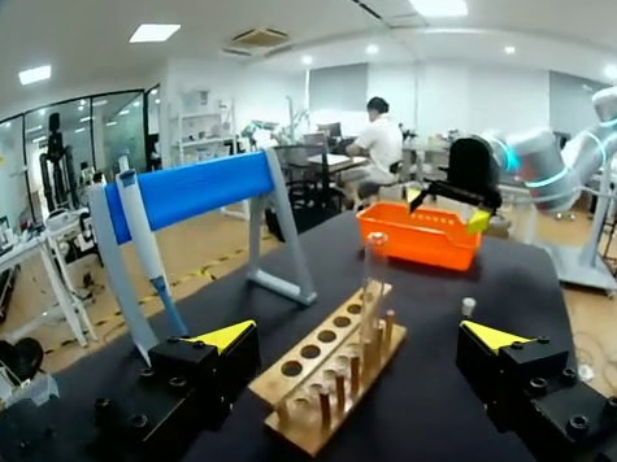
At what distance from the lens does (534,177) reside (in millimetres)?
394

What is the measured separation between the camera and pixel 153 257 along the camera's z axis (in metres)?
0.266

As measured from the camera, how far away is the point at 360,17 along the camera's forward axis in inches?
110.54

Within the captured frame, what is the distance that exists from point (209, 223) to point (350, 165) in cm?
189.3

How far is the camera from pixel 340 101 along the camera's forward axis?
5.732 metres

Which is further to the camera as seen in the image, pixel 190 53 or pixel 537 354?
pixel 190 53

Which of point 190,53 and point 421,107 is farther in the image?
point 421,107

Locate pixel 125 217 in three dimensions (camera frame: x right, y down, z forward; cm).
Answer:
(-21.2, -1.4, 26.5)

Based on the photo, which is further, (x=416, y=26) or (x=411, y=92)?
(x=411, y=92)

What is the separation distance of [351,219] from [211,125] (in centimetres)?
453.5

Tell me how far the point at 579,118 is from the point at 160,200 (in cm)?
590.1

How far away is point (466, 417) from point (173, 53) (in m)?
5.224

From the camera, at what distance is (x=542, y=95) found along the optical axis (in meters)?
3.146

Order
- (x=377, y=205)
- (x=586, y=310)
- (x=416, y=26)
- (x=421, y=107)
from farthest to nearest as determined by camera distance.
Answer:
1. (x=421, y=107)
2. (x=416, y=26)
3. (x=586, y=310)
4. (x=377, y=205)

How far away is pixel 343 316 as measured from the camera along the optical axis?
323 mm

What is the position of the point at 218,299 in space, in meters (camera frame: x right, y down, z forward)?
(-0.180, 0.133, 0.516)

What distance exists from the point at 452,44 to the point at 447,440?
4.746m

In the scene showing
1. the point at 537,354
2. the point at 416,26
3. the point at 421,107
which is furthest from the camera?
the point at 421,107

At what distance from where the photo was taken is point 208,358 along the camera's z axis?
73 mm

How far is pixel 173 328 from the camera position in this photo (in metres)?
0.426

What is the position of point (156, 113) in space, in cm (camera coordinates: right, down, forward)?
(-315.8, -227.4, 458.6)

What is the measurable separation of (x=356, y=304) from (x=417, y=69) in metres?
5.628

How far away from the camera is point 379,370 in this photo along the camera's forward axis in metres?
0.323
